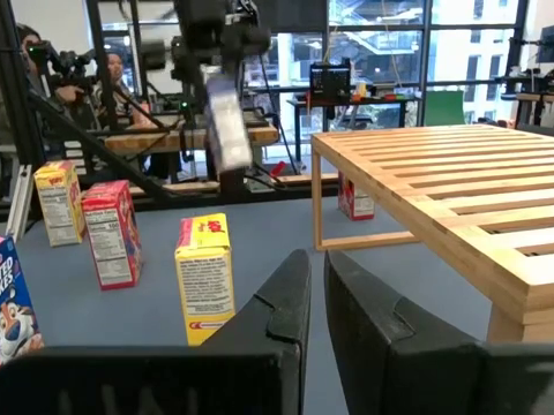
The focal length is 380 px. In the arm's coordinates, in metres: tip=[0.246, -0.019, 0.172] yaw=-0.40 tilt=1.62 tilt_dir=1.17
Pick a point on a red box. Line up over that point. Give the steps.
Red box: at (106, 200)
Where the gripper would land: (322, 342)
Offset right in the picture ≈ -0.221 m
Offset up in the picture ≈ 0.318 m
Picture right, in the arm's axes = (cos(yaw), sin(yaw)) = (cos(-0.40), sin(-0.40)) = (0.921, -0.389)
Picture up, in the arm's axes = (-sin(yaw), cos(yaw)) = (0.389, 0.921)
Move = offset right · picture right + offset up · picture up = -0.221 · (0.921, -0.389) + 0.318 · (0.389, 0.921) = (-0.080, 0.379) m
Goal = tip + move = (0.246, -0.019) + (-0.080, 0.379) = (0.166, 0.360) m
Distance to move = √((-0.080)² + 0.379²) = 0.387 m
Lined up to begin with (within 0.02 m)? 0.387 ≥ 0.02, so no
